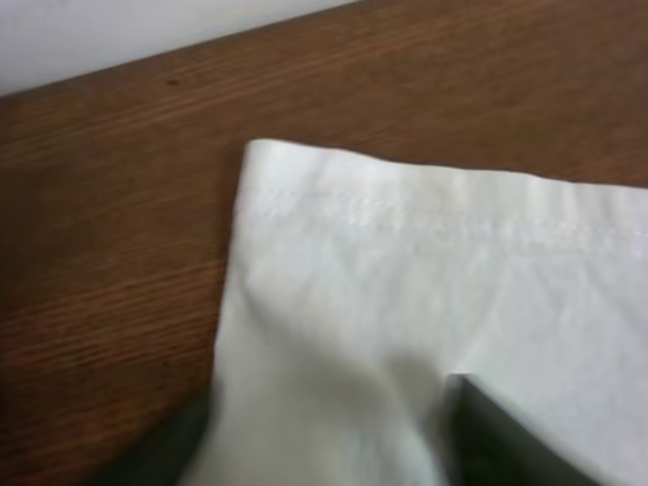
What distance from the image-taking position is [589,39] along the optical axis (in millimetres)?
146

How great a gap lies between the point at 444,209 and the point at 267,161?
5.5cm

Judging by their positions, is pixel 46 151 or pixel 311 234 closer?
pixel 311 234

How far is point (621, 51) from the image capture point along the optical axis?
0.467ft

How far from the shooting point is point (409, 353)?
106mm

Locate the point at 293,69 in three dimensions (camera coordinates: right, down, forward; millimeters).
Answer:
(-10, -61, 153)

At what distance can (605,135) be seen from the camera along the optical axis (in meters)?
0.13

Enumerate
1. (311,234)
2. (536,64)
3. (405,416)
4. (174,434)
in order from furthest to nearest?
(536,64)
(311,234)
(405,416)
(174,434)

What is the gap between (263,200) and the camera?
0.13m

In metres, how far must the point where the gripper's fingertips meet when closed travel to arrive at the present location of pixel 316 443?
0.01

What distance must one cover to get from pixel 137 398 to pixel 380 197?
0.278 ft

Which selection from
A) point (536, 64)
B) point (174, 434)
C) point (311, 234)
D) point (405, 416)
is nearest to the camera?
point (174, 434)

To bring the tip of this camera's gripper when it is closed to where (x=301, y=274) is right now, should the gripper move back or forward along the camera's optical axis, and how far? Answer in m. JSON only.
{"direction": "forward", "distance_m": 0.022}

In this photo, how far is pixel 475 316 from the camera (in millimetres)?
110

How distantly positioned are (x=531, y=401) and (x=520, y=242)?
0.04m

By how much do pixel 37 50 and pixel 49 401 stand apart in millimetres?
117

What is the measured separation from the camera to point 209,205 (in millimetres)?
135

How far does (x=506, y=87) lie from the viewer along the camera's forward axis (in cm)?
14.1

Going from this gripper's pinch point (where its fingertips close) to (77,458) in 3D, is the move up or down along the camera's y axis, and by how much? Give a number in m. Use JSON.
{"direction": "down", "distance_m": 0.020}

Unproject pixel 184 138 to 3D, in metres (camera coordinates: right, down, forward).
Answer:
(-0.046, -0.035, 0.146)

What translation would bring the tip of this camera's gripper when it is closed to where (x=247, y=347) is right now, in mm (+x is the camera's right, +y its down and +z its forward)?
(-21, -8, 16)

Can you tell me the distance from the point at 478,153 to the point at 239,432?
0.10 m

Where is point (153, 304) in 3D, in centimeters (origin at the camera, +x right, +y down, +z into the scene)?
(-4.8, 1.7, 12.4)

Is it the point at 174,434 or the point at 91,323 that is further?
the point at 91,323

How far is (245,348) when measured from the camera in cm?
11.1

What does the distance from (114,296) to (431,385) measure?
90mm
